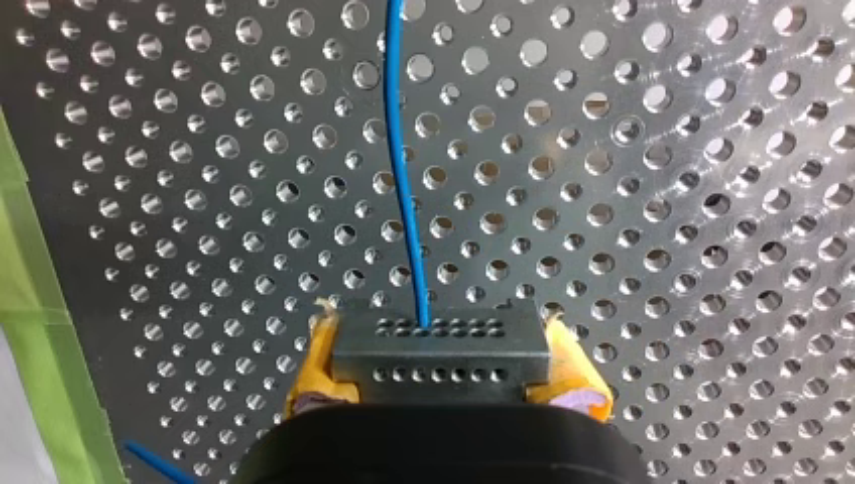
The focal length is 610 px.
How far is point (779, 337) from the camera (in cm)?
23.7
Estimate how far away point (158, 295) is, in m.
0.271
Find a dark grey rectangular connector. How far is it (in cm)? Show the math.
Pixel: (470, 359)
Endpoints: (333, 355), (547, 353)
Size in pixels = sqrt((547 - 333)^2 + (355 - 353)^2) = 214 px
Physical size: about 4.0 cm
Depth = focal length * physical size / size in pixels = 610 * 4.0 / 214 = 11.4 cm
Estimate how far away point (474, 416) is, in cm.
8.4
